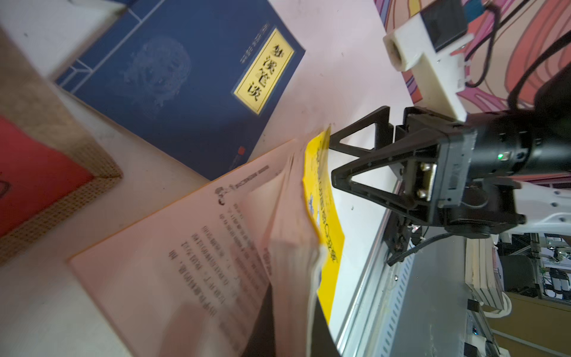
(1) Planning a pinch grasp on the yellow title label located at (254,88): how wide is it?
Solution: 31 mm.
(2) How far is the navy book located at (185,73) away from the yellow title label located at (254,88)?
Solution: 65 mm.
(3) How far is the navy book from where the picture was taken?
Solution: 167 mm.
